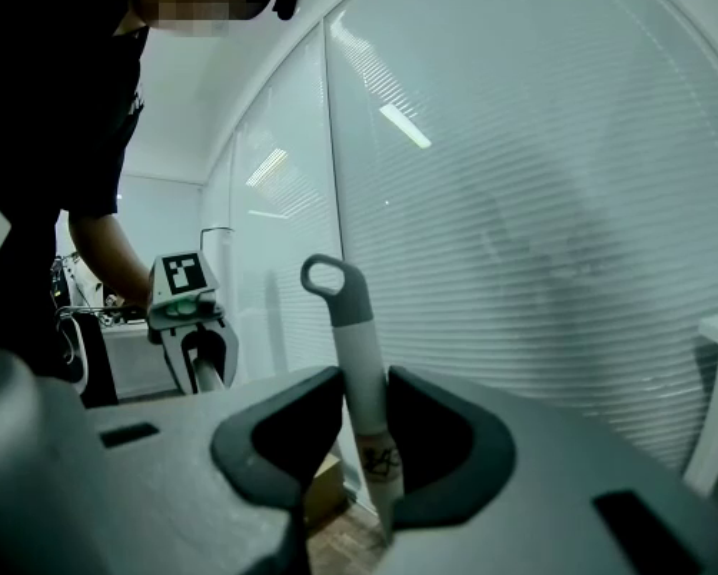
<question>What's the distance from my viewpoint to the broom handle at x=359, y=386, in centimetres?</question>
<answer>About 10.0 centimetres.</answer>
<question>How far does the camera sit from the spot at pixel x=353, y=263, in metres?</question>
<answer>About 0.627 metres.</answer>
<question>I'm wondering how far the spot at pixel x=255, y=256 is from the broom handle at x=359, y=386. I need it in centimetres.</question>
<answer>About 115.5 centimetres.</answer>
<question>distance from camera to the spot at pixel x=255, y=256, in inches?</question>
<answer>About 43.0 inches.</answer>
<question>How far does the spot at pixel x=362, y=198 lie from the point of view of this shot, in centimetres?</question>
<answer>About 58.4 centimetres.</answer>
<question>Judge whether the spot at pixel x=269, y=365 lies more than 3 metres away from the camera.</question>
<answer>No.</answer>
